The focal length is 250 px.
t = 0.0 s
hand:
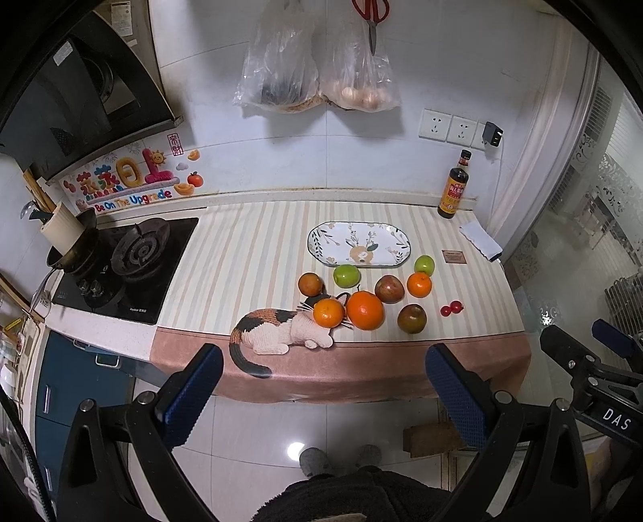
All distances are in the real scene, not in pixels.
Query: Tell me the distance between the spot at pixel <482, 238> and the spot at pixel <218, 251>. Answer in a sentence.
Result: I'd say 32.0 inches.
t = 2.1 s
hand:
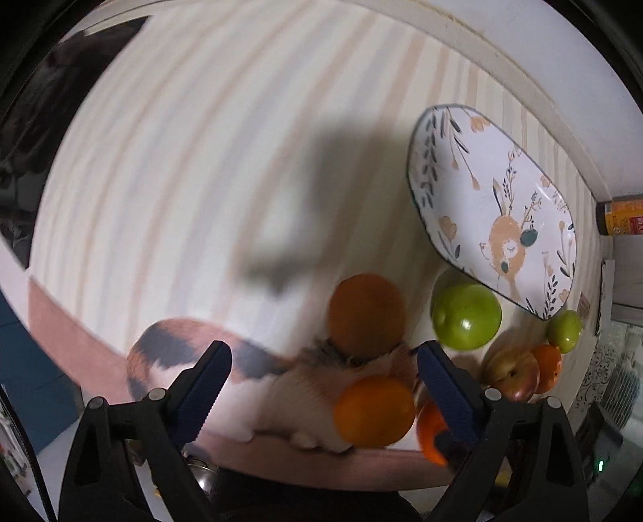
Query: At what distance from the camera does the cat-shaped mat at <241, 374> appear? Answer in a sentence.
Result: Its depth is about 6.4 inches.
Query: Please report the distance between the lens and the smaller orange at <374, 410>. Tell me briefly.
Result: Somewhere near 5.9 inches.
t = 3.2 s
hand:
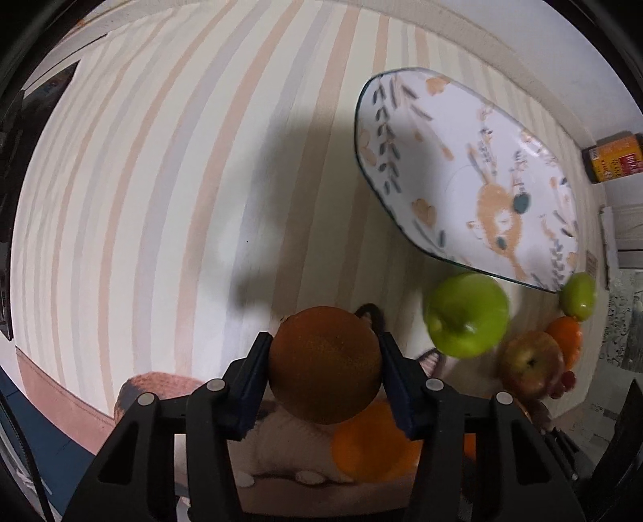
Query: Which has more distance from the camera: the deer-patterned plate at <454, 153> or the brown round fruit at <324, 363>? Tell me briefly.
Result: The deer-patterned plate, I'd say.
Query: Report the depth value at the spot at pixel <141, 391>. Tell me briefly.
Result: Looks like 5.3 inches.
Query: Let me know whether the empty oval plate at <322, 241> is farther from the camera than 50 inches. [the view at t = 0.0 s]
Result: No
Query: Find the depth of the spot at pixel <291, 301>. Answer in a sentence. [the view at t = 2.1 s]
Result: The depth is 6.4 inches.
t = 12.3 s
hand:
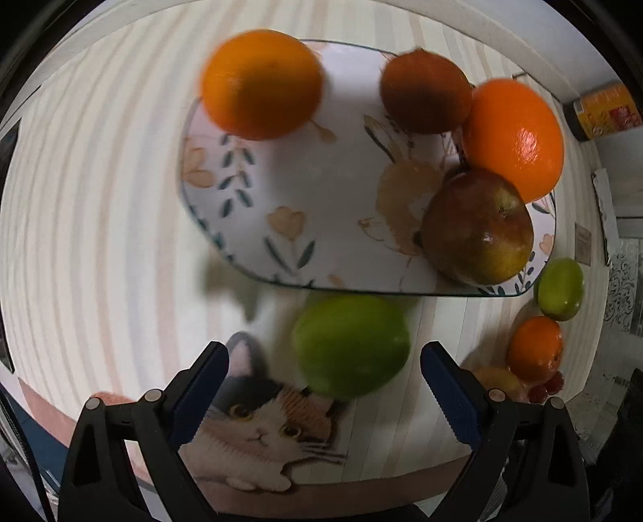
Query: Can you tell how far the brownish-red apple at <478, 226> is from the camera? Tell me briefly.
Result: Maybe 3.6 inches.
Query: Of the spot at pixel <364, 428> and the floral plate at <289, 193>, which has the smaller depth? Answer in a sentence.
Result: The floral plate at <289, 193> is closer.
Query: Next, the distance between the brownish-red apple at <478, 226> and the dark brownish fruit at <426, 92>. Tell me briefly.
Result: Roughly 2.8 inches.
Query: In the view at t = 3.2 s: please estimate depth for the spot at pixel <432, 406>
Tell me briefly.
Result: 2.5 inches from the camera.
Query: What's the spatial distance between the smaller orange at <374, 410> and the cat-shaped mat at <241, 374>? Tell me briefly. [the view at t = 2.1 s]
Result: roughly 3.8 inches
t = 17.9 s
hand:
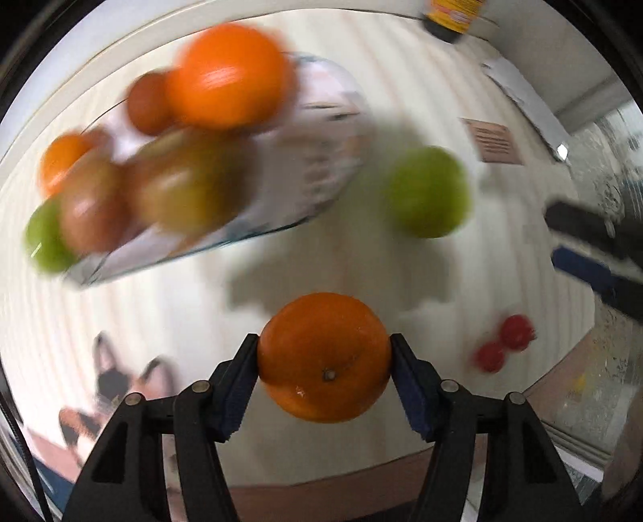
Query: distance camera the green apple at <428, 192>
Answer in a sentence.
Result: I'd estimate 4.7 inches.
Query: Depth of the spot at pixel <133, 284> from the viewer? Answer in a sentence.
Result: The depth is 5.6 inches.
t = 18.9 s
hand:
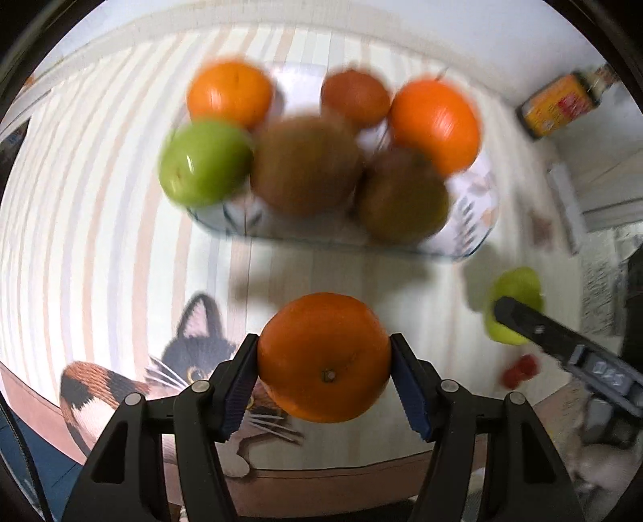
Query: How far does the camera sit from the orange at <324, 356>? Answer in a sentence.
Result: It's about 3.5 inches away.
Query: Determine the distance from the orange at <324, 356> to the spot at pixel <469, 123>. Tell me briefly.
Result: Roughly 6.9 inches.
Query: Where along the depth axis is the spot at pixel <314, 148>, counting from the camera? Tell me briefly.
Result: Roughly 4.3 inches.
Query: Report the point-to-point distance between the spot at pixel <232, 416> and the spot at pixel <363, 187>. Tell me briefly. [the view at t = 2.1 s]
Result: 7.9 inches or so.
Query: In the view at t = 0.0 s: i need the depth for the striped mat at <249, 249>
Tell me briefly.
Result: Depth: 26.1 inches.
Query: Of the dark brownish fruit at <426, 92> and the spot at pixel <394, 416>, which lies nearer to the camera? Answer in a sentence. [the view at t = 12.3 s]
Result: The dark brownish fruit at <426, 92> is closer to the camera.
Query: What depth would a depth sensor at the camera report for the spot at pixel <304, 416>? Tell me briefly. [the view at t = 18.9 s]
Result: Maybe 3.7 inches.
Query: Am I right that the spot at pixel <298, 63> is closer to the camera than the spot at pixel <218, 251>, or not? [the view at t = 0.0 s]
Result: Yes
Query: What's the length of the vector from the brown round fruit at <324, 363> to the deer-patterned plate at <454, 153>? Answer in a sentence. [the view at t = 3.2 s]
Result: I'd say 7.0 inches.
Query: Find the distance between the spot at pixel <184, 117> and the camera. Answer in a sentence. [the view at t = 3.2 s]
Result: Its depth is about 5.3 inches.
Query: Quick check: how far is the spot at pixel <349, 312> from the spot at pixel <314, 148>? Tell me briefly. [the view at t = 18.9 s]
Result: Just about 3.1 inches.
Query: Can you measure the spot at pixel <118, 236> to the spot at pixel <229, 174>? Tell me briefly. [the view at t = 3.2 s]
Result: Looks like 3.7 inches.
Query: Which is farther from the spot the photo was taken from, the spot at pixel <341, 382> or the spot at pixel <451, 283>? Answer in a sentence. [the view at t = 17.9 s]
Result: The spot at pixel <451, 283> is further.
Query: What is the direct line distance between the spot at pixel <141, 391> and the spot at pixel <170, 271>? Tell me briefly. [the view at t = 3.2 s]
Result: roughly 3.9 inches
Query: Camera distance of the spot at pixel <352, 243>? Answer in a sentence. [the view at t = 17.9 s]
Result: It's about 6.2 inches away.
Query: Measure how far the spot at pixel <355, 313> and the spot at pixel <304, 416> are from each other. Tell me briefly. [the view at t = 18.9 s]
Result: ~2.0 inches
